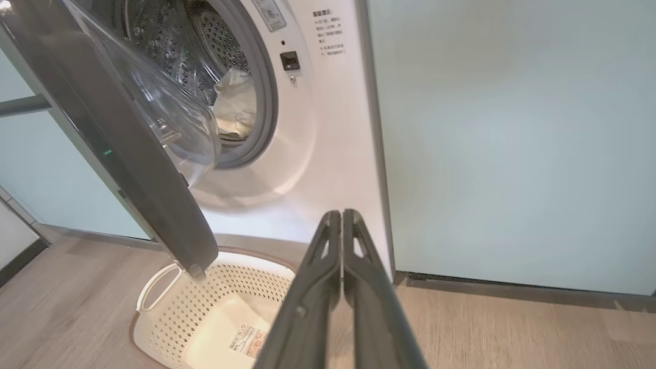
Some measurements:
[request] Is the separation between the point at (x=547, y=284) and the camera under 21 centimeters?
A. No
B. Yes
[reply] A
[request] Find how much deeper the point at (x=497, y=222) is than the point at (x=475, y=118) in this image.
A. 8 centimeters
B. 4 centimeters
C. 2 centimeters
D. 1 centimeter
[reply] A
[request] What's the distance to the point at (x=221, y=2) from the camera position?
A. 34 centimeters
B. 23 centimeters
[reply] A
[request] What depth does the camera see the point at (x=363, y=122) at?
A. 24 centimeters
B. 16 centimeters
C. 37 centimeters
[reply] C
